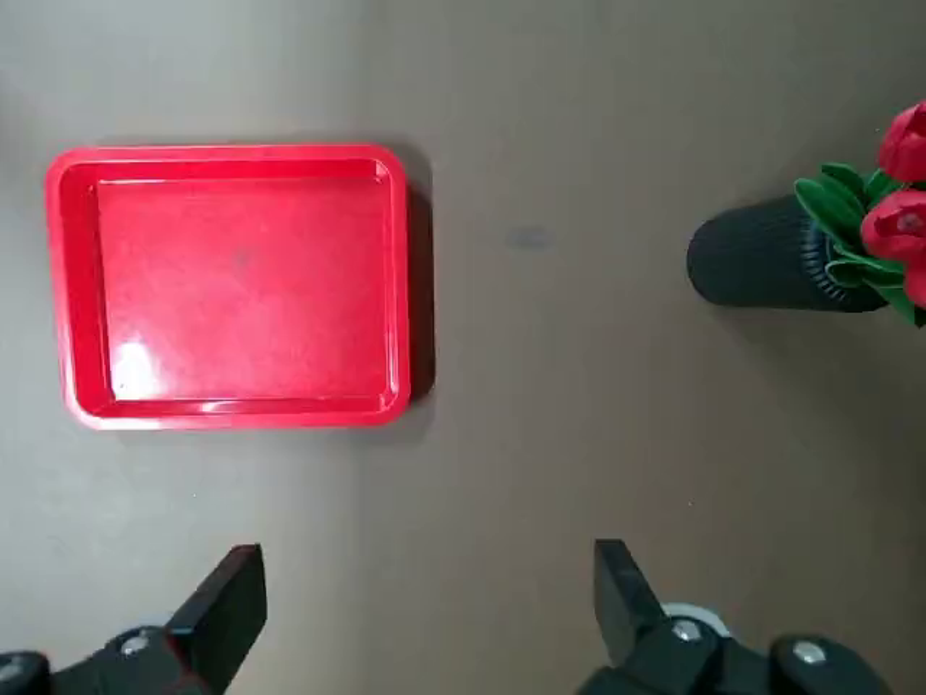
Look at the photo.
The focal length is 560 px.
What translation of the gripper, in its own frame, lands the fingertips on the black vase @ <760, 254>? right 23.7 cm; up 9.6 cm; forward 29.1 cm
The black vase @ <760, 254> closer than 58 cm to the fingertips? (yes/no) yes
